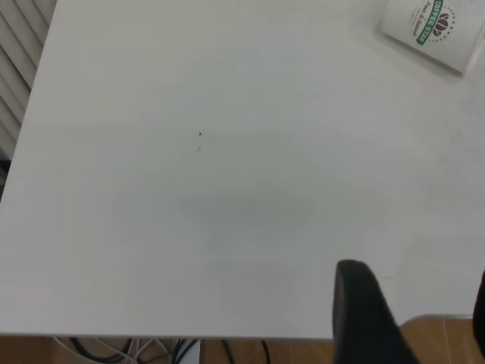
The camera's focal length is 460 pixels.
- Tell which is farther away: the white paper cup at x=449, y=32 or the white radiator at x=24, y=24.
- the white radiator
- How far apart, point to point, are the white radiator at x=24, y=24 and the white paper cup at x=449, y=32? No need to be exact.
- around 641 millimeters
